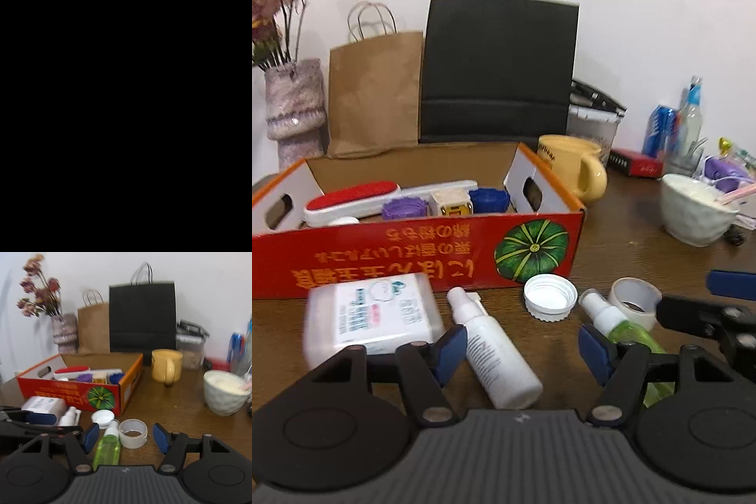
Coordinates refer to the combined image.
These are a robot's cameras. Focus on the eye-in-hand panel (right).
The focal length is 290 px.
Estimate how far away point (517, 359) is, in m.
0.157
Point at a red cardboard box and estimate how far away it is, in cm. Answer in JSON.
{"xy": [401, 256], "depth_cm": 19.7}
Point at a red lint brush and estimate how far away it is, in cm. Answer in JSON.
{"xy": [351, 198], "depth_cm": 29.5}
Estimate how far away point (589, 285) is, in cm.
25.7
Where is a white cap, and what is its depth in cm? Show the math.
Position in the image: (549, 297)
Endpoints: (524, 298), (577, 298)
Span in pixels = 577 − 524 = 53 px
Real span ≈ 4.2 cm
Distance from the camera = focal length × real span / span in pixels = 290 × 4.2 / 53 = 23.0 cm
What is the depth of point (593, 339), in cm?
12.4
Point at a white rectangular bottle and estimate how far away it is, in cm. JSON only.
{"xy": [370, 314], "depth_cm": 14.5}
